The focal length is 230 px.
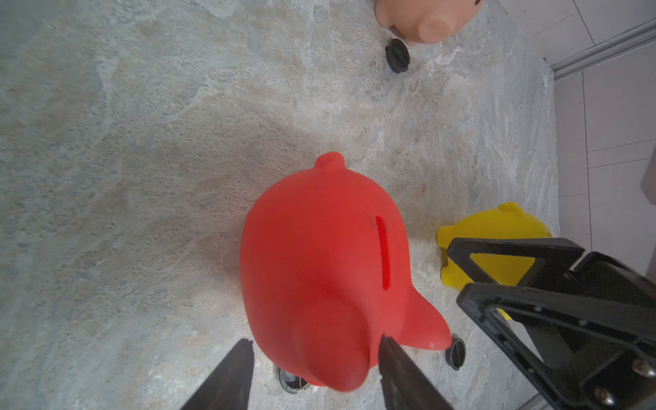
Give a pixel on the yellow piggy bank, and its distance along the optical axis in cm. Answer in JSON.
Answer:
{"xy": [497, 227], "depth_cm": 24.5}

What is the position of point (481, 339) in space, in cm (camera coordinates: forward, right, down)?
(33.7, 24.2, 17.2)

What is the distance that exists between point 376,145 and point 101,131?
0.220 meters

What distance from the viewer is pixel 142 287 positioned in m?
0.137

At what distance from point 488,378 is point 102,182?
494mm

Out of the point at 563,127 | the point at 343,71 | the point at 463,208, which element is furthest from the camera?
the point at 563,127

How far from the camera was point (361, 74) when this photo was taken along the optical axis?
0.787ft

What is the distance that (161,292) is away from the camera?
14.2 centimetres

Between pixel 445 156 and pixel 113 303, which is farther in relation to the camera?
pixel 445 156

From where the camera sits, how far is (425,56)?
301 millimetres

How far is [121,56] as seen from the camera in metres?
0.137

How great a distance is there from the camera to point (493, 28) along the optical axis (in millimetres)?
418

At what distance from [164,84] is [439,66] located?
33.8cm

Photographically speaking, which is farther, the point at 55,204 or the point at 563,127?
the point at 563,127

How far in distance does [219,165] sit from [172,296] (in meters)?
0.086

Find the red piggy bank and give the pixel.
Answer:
(320, 265)

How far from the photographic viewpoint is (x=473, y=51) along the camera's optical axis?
1.222ft

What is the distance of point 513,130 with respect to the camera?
0.439m

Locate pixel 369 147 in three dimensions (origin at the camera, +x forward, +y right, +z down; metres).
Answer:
(0.240, 0.054, -0.067)
